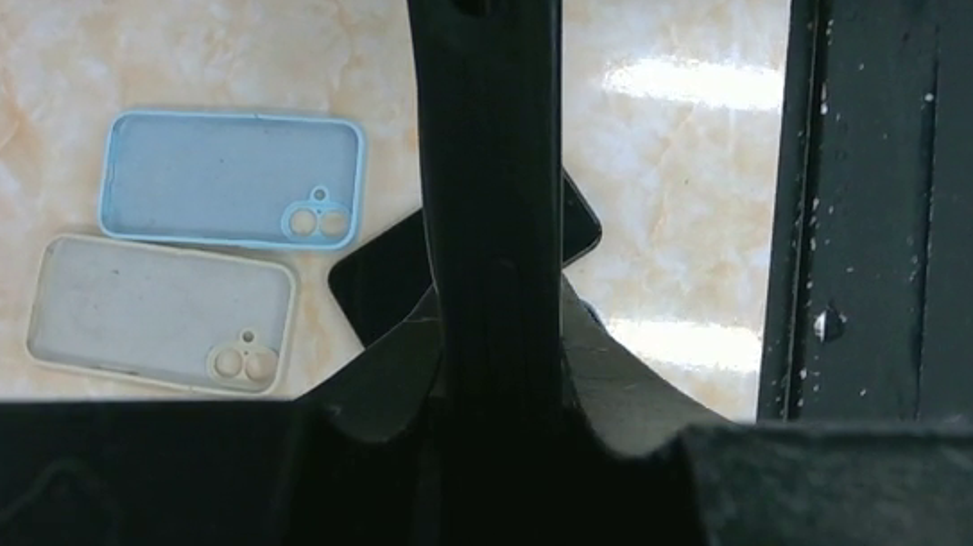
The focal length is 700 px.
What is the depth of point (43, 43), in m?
0.425
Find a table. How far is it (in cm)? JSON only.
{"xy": [688, 85], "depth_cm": 40.4}
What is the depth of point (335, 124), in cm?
40.5
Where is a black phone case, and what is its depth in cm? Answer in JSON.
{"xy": [386, 278], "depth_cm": 39.1}
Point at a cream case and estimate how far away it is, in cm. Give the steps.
Location: (160, 314)
Opposite edges: (36, 296), (290, 334)
Apparent size = sqrt((290 - 36)^2 + (334 - 296)^2) = 257 px
True size: about 15.3 cm
Distance from the camera = focal length * true size / apparent size = 700 * 15.3 / 257 = 41.7 cm
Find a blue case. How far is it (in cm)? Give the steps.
Location: (232, 179)
Opposite edges: (104, 173), (360, 186)
Apparent size = sqrt((360 - 104)^2 + (186 - 173)^2) = 256 px
True size: about 15.2 cm
Distance from the camera = focal length * true size / apparent size = 700 * 15.2 / 256 = 41.6 cm
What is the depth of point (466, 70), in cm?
6.5
